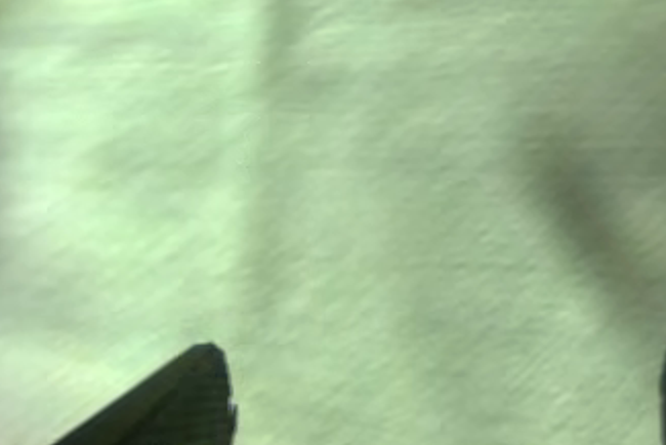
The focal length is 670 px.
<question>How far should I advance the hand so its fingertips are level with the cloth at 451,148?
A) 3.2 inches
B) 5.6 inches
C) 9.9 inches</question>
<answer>A</answer>
